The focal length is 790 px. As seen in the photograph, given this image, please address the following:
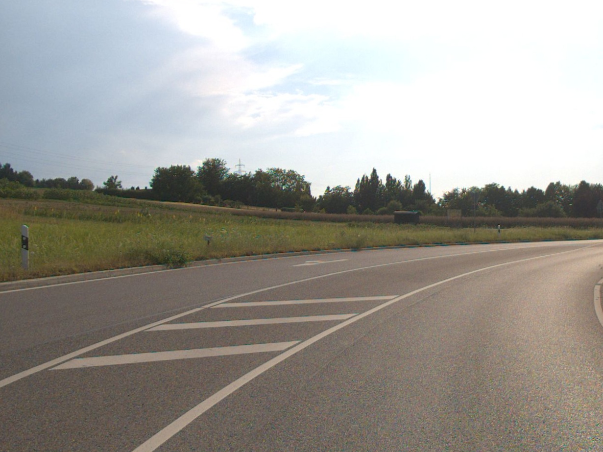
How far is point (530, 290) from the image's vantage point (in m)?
17.2

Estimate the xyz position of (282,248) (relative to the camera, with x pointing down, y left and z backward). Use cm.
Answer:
(77, 70, -2938)

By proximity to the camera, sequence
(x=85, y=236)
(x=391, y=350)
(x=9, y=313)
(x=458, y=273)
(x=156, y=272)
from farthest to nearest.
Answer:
(x=85, y=236), (x=458, y=273), (x=156, y=272), (x=9, y=313), (x=391, y=350)

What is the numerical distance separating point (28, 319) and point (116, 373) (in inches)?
163

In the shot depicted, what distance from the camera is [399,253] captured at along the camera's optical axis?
107ft

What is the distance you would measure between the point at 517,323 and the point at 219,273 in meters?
10.3

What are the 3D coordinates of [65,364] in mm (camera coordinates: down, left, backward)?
(1313, 2345, -8140)

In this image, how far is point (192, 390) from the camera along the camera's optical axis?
7.02m

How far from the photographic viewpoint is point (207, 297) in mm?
14718

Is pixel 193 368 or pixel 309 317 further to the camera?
pixel 309 317

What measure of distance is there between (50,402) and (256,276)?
1322cm

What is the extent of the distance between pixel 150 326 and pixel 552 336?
548 centimetres

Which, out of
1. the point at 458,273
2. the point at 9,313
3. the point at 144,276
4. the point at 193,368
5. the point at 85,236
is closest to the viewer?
the point at 193,368

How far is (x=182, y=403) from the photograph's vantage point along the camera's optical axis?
21.6ft

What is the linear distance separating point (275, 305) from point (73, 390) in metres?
6.86

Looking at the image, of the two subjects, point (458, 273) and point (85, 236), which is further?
point (85, 236)

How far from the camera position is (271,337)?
32.9 feet

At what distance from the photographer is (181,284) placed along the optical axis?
17142mm

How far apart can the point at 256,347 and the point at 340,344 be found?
1.06 meters

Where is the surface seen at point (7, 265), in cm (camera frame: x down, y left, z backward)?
(83, 653, -1820)

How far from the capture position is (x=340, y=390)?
7043 mm

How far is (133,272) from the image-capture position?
1939 centimetres

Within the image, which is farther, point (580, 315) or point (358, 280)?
point (358, 280)
